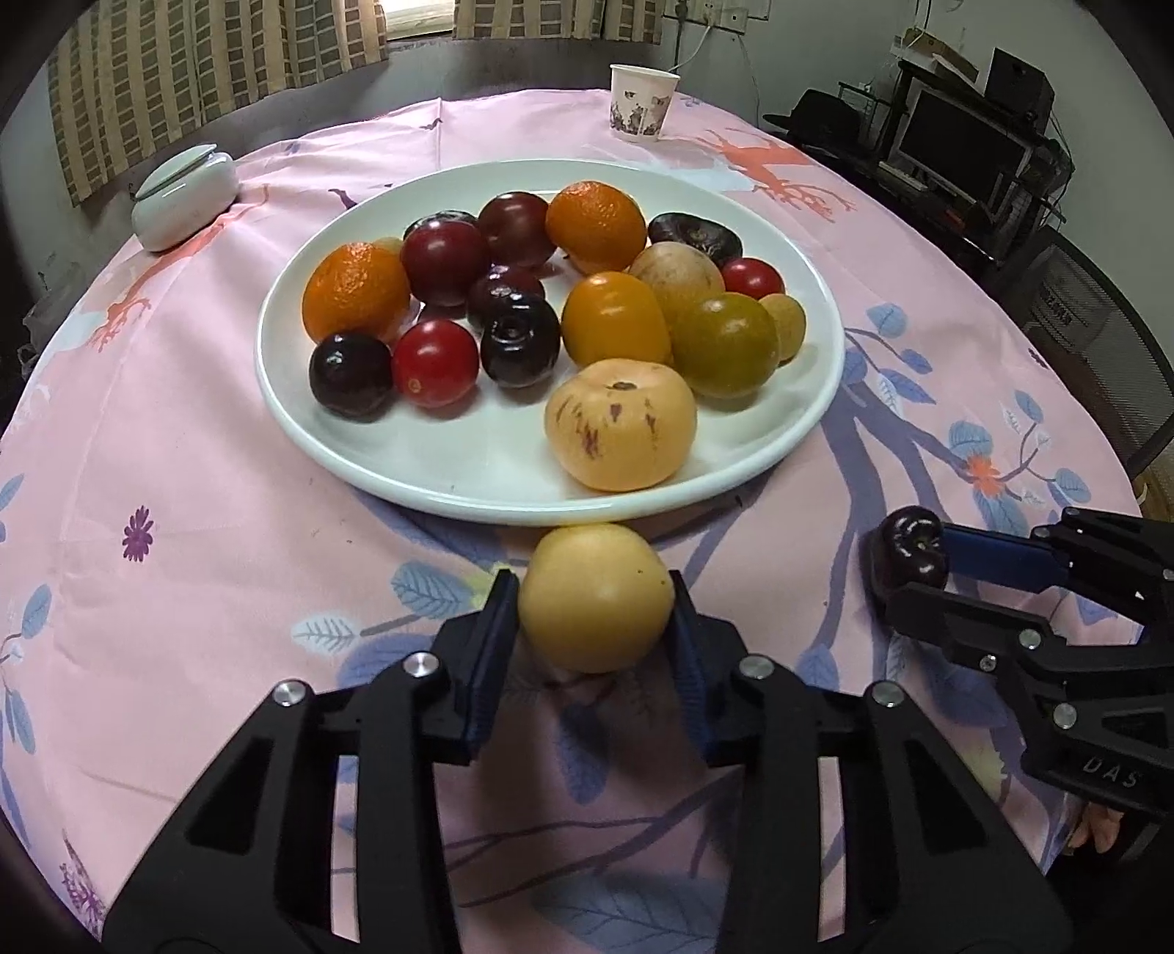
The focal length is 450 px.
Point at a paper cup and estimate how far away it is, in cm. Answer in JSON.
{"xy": [642, 94], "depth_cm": 32.9}
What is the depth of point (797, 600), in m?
0.128
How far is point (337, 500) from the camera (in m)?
0.136
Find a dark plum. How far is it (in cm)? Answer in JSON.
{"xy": [352, 385], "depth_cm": 13.5}
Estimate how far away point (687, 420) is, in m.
0.119
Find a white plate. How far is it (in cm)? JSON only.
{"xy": [483, 465], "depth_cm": 14.3}
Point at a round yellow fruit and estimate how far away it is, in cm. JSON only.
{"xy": [596, 591], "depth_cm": 9.6}
